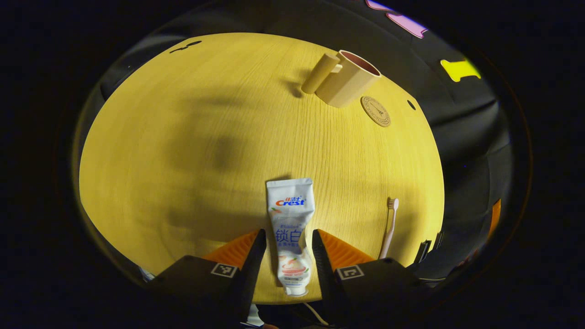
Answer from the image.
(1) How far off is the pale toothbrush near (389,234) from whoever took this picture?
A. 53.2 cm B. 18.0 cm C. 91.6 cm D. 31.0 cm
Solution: B
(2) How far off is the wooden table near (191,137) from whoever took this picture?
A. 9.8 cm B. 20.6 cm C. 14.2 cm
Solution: C
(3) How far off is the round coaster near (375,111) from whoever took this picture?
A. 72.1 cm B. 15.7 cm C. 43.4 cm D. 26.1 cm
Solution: D
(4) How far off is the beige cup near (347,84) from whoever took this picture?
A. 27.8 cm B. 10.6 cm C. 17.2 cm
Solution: C
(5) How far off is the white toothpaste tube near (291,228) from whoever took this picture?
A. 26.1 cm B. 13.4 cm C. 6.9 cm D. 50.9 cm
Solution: B
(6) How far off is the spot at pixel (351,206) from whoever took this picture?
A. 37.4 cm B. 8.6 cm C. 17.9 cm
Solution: C
